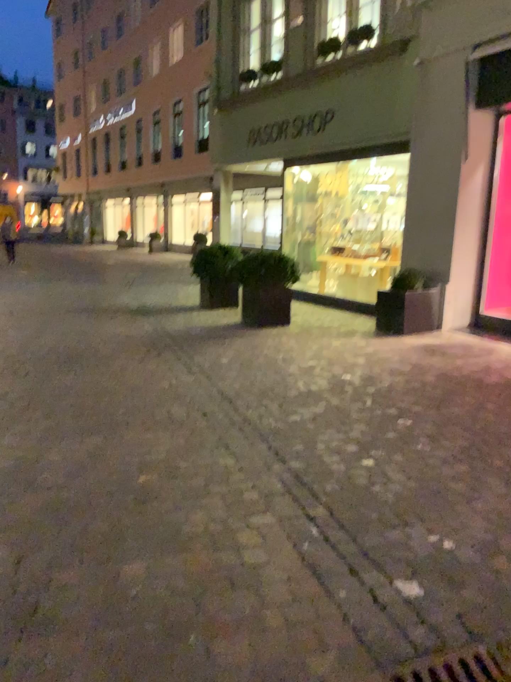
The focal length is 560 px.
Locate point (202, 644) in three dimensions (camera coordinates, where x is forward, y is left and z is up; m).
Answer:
(1.71, 0.16, -0.95)

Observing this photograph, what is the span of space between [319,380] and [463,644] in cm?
305

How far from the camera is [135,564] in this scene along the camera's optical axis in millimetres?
2109

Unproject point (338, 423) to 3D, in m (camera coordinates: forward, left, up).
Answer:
(3.76, -0.56, -0.60)

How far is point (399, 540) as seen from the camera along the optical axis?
2361 mm

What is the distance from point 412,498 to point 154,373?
276cm

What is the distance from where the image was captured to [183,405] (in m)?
4.07

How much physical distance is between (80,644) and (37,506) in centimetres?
95

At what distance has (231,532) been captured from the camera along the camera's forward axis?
2.39 m

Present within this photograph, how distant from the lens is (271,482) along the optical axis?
9.50ft

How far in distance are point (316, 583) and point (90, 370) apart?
10.9 ft

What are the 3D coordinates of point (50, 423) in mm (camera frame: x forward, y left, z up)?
(3557, 1289, -569)

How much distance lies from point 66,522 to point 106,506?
0.20 meters

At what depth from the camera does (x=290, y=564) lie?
2186 mm

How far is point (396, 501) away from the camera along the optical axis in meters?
2.69

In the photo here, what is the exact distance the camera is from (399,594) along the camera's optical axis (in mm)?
2025

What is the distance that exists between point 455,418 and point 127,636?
9.11 ft

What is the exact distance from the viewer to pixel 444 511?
259 cm
